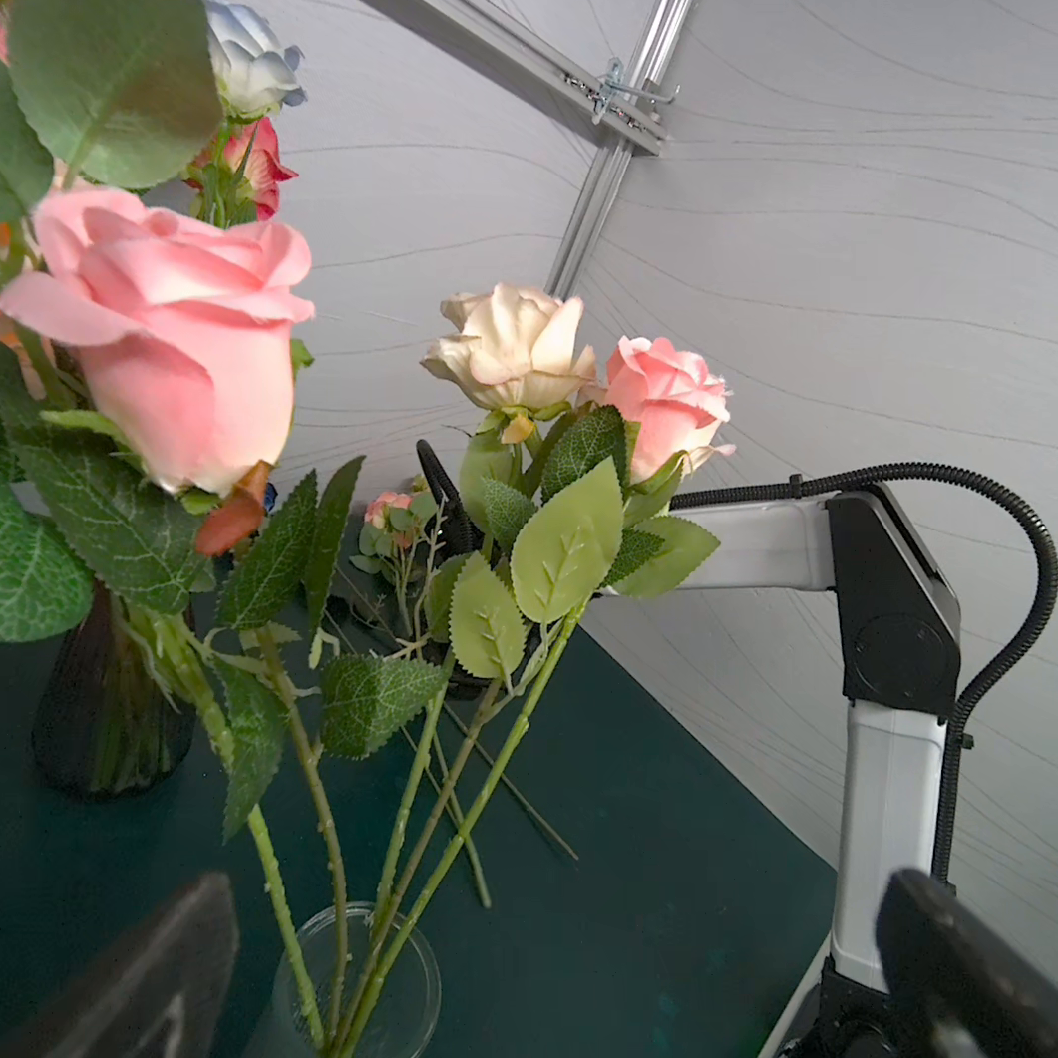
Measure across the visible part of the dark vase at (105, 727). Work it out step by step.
Physical size ~ 11.3 cm
Endpoints: (58, 656), (146, 790)
Apparent size = sqrt((146 - 58)**2 + (790 - 656)**2) = 160 px
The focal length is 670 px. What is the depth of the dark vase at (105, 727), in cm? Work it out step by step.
Distance from the camera = focal length * physical size / apparent size = 670 * 11.3 / 160 = 47.3 cm
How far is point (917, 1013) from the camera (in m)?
0.086
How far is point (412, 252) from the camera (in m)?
0.794
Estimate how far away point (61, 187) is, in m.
0.140
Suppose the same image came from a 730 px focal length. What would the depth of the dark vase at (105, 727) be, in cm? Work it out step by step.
Distance from the camera = focal length * physical size / apparent size = 730 * 11.3 / 160 = 51.6 cm
